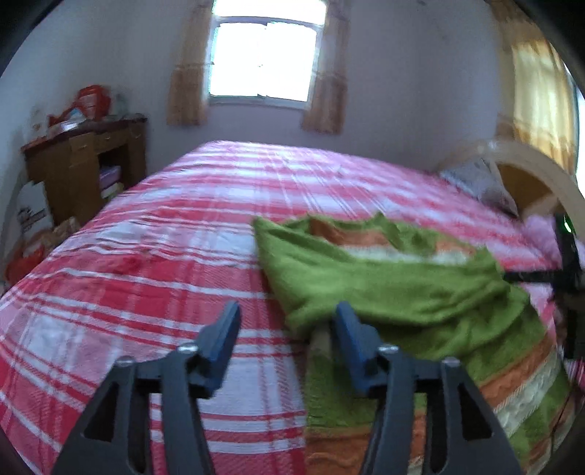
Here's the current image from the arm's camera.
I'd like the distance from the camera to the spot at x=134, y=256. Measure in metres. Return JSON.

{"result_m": 0.193}

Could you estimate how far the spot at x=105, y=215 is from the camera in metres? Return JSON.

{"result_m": 0.287}

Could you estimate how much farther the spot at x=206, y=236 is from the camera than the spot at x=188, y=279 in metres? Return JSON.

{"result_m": 0.066}

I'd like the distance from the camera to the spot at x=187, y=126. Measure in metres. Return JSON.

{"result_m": 1.730}

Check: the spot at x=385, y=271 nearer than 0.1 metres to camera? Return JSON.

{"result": false}

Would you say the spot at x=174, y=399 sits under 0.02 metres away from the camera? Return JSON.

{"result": false}

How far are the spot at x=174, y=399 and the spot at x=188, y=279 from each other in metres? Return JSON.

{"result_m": 0.148}

